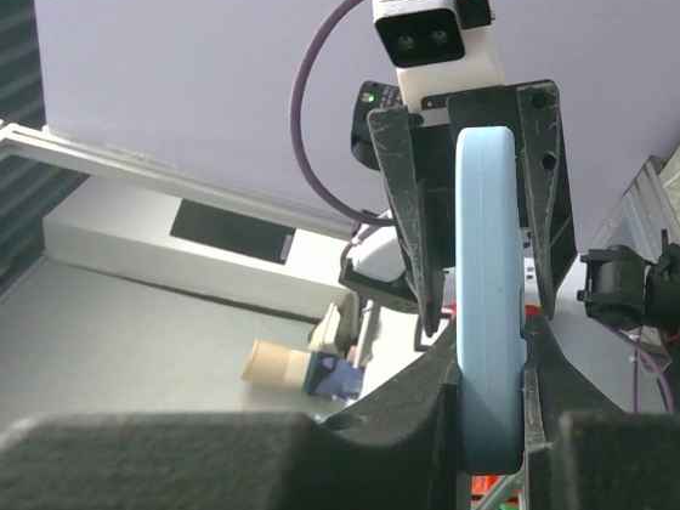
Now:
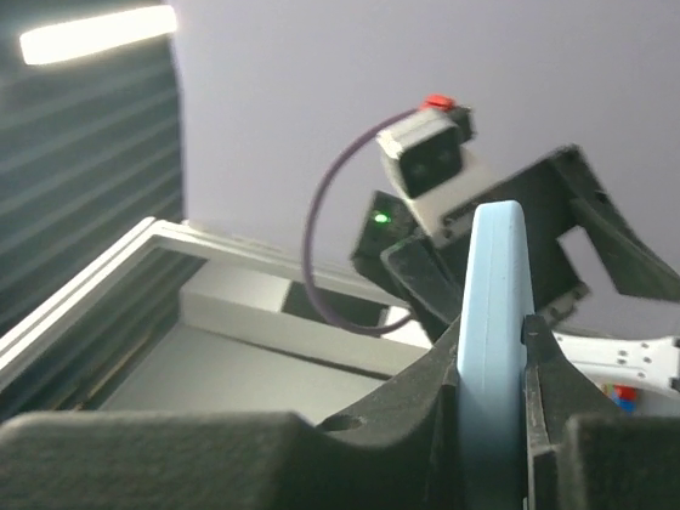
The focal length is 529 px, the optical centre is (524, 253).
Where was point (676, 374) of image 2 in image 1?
[583, 287]
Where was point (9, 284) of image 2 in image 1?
out of view
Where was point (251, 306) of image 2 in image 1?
[132, 239]
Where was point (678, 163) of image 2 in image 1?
[590, 92]
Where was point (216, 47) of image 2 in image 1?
out of view
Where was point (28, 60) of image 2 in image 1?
out of view
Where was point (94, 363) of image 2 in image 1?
out of view
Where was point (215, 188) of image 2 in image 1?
[83, 90]
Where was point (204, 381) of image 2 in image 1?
[79, 320]
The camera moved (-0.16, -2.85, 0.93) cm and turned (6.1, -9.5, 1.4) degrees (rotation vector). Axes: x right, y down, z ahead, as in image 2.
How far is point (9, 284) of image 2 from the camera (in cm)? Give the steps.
In image 1: out of view, so can't triangulate
Estimated depth ≈ 210.9 cm
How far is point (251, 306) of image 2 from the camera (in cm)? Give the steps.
In image 1: (132, 239)
Lens distortion: small
Corrected for the turn = (132, 239) rotated by (-6.1, 9.5, -1.4) degrees = (253, 302)
Shift in y = 302 - 306 = -4 px, too small to triangulate
Estimated depth ≈ 333.1 cm
